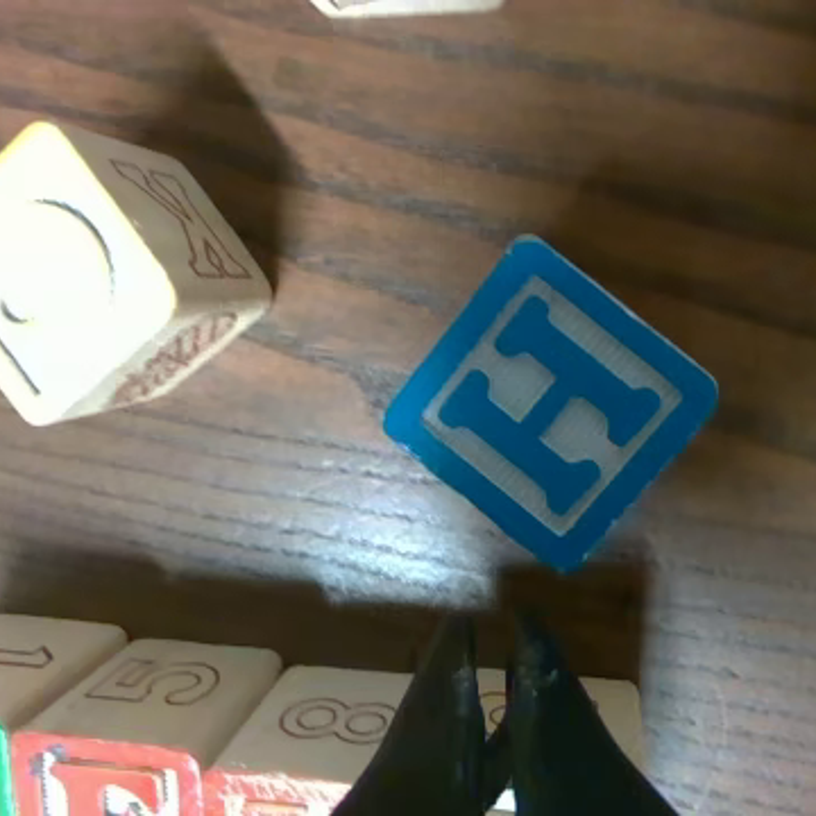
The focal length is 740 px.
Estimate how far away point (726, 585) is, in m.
0.117
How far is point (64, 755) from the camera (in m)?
0.105
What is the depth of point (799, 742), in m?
0.119
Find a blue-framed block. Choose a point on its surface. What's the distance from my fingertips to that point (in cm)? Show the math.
Where the fingertips would meet: pixel (470, 674), depth ≈ 9.5 cm
Blue-framed block: pixel (551, 406), depth ≈ 8.7 cm
Ahead = object depth − fingertip depth = 8.7 − 9.5 = -0.8 cm
Right of the fingertips ≈ 1.0 cm
Down from the fingertips ≈ -3.5 cm
Straight-line distance = √(ahead² + right² + down²) = √((-0.8)² + 1.0² + (-3.5)²) = 3.7 cm
